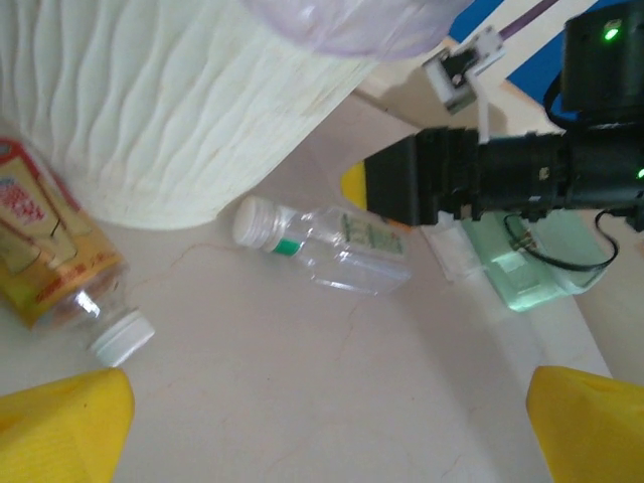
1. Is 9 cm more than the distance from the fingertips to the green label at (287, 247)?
Nope
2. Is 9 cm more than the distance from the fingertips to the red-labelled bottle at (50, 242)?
Nope
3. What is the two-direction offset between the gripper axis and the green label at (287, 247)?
Left: 3.1 cm; down: 7.0 cm
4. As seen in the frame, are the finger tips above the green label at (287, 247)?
Nope
